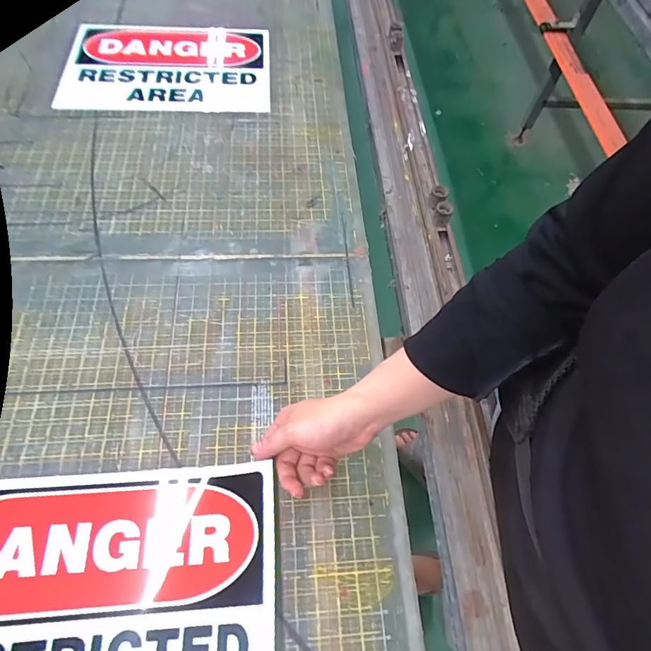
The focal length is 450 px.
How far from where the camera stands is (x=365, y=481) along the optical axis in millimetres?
483

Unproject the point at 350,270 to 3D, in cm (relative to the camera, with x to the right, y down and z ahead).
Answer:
(3.5, -7.5, 61.7)

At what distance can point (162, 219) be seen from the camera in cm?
64.0

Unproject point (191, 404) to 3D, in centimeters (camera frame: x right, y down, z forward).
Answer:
(-15.3, 9.0, 51.1)

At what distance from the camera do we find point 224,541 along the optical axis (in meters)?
0.439

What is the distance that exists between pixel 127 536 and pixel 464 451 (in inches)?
14.33

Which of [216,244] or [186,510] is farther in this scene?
[216,244]

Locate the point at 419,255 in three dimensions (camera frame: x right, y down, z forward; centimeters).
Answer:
(13.5, -10.1, 64.1)

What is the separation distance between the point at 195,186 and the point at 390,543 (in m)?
0.551

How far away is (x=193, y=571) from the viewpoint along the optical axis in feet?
1.404

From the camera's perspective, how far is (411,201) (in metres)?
0.698

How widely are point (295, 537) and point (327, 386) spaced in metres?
0.167

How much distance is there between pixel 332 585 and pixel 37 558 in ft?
0.934

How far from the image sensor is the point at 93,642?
1.315ft

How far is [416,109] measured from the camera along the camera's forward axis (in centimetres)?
76.6

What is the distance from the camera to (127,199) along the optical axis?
65.6 cm

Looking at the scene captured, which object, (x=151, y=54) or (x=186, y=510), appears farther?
(x=151, y=54)

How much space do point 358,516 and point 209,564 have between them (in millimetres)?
153

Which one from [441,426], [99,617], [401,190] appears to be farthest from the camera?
[401,190]

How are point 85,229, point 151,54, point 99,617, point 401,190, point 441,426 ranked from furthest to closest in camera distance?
point 151,54, point 401,190, point 85,229, point 441,426, point 99,617

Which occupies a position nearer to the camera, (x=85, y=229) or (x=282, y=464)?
(x=282, y=464)

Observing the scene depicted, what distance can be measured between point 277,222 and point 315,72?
371mm

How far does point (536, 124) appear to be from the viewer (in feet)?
6.198
